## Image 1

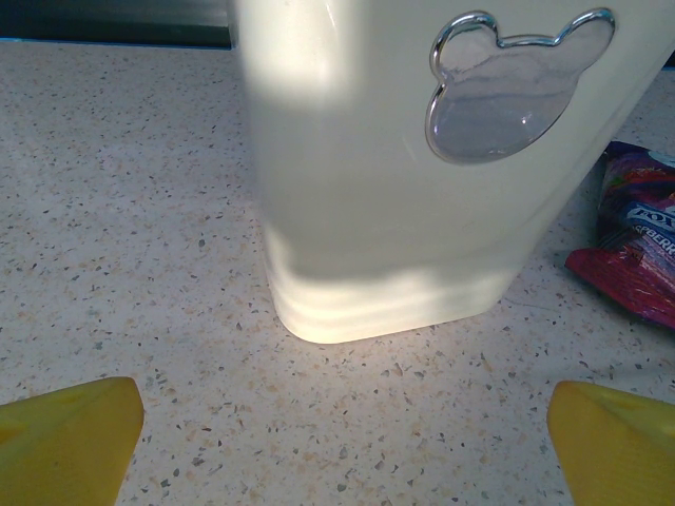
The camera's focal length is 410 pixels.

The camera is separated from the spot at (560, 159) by 0.128 metres.
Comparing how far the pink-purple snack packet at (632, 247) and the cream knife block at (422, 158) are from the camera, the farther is the pink-purple snack packet.
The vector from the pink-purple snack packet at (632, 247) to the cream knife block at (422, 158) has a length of 0.139 metres.
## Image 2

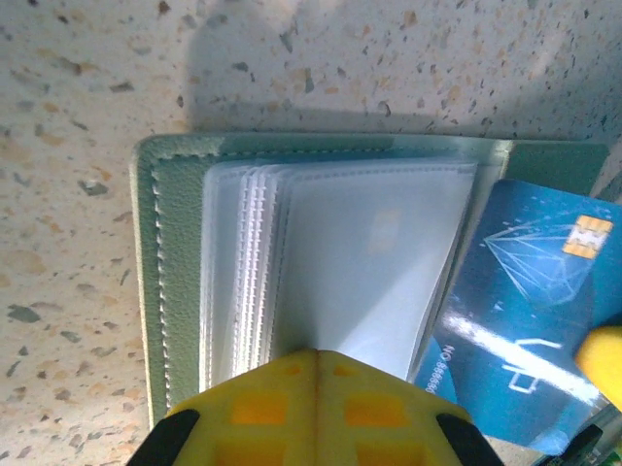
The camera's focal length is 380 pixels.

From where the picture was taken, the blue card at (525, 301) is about 0.111 metres away.
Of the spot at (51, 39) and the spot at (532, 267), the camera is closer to the spot at (51, 39).
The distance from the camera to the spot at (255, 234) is 0.077 metres.
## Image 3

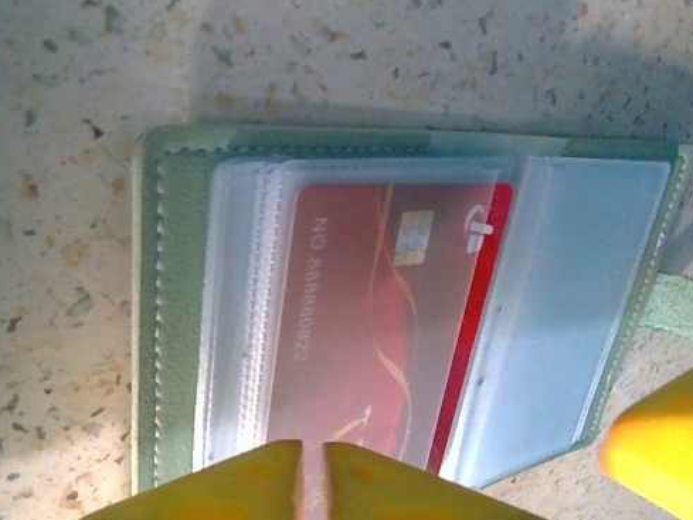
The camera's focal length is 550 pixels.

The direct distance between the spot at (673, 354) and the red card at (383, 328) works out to 0.169 metres.
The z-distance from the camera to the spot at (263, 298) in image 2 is 0.083 metres.
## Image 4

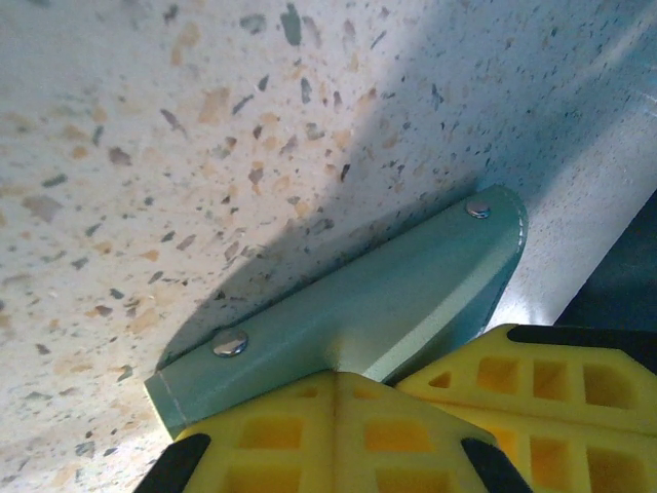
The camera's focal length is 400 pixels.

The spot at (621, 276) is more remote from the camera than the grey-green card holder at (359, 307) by 0.474 metres.
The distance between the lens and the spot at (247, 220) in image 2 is 0.075 metres.
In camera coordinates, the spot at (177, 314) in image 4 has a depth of 0.068 metres.
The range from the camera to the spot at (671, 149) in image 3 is 0.167 metres.
